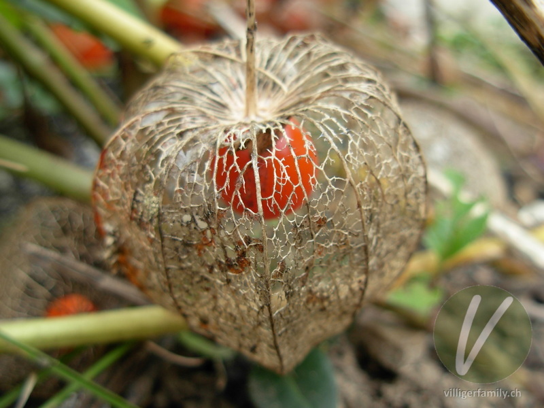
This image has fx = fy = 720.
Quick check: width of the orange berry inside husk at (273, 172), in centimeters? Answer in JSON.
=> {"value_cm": 1.4}
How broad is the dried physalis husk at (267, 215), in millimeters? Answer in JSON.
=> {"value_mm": 45}
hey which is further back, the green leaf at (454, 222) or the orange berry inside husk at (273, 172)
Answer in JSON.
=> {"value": "green leaf"}
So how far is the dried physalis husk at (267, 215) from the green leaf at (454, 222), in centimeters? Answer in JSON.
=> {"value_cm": 4.0}
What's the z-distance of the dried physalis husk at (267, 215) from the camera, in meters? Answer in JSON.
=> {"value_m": 0.099}
